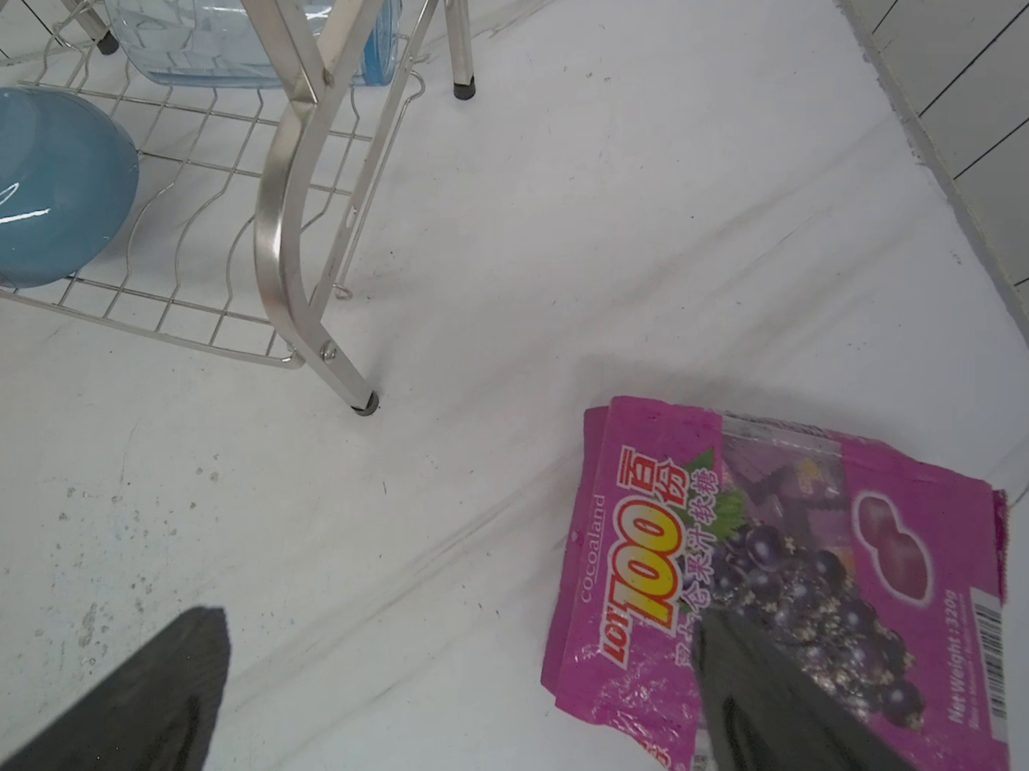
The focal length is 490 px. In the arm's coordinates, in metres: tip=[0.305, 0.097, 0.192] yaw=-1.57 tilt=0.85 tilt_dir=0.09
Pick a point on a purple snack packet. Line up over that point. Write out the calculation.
Purple snack packet: at (786, 523)
Where the gripper would land: (498, 592)
Offset right in the picture ~ 0.118 m
Offset up in the picture ~ 0.028 m
Picture right, in the arm's axes = (cos(yaw), sin(yaw)) = (cos(-1.57), sin(-1.57)) = (0.001, -1.000)
Picture up, in the arm's axes = (-sin(yaw), cos(yaw)) = (1.000, 0.001)
Move = offset right * picture right + offset up * picture up = 0.118 * (0.001, -1.000) + 0.028 * (1.000, 0.001) = (0.028, -0.118) m
Goal = tip + move = (0.305, 0.097) + (0.028, -0.118) = (0.333, -0.021) m
Distance to move = sqrt(0.028**2 + (-0.118)**2) = 0.121 m
Lined up to begin with (within 0.02 m)? 0.121 >= 0.02, so no
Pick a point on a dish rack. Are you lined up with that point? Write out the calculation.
Dish rack: at (297, 146)
Where the gripper would land: (498, 592)
Offset right in the picture ~ -0.059 m
Offset up in the picture ~ 0.133 m
Picture right, in the arm's axes = (cos(yaw), sin(yaw)) = (cos(-1.57), sin(-1.57)) = (0.001, -1.000)
Picture up, in the arm's axes = (-sin(yaw), cos(yaw)) = (1.000, 0.001)
Move = offset right * picture right + offset up * picture up = -0.059 * (0.001, -1.000) + 0.133 * (1.000, 0.001) = (0.133, 0.059) m
Goal = tip + move = (0.305, 0.097) + (0.133, 0.059) = (0.438, 0.156) m
Distance to move = sqrt(0.133**2 + 0.059**2) = 0.145 m
Lined up (within 0.02 m)? 0.145 >= 0.02, so no
